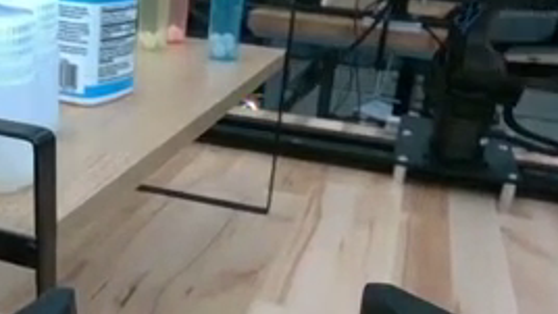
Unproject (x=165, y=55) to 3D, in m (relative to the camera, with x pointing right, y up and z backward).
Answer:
(-0.085, 0.075, -0.499)

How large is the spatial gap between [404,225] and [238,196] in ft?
0.50

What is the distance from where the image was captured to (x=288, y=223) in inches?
23.64

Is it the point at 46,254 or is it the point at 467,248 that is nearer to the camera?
the point at 46,254

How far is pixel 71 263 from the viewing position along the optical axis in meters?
0.48

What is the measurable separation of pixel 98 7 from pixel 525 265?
0.42 meters

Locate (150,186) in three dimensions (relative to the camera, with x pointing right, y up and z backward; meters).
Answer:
(-0.125, -0.028, -0.644)

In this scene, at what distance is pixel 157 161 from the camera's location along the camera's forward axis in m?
0.30

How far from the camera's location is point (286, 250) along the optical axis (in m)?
0.55

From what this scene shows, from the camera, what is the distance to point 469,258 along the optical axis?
584 mm

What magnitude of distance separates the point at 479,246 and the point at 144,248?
0.29 metres

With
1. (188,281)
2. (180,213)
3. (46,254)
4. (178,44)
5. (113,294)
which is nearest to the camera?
(46,254)

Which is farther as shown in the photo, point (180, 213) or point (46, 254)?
point (180, 213)

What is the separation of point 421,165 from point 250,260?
277 millimetres

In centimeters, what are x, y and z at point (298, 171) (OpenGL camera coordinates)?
(1.8, -1.6, -73.8)

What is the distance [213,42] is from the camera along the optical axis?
50.2 cm

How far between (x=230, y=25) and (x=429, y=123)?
385 mm

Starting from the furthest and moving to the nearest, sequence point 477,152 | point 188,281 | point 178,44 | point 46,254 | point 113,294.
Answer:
1. point 477,152
2. point 178,44
3. point 188,281
4. point 113,294
5. point 46,254

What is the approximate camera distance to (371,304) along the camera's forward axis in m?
0.10

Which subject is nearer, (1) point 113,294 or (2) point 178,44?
(1) point 113,294

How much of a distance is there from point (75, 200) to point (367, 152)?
0.57m

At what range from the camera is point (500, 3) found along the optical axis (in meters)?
0.68

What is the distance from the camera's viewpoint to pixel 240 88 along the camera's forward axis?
436 millimetres
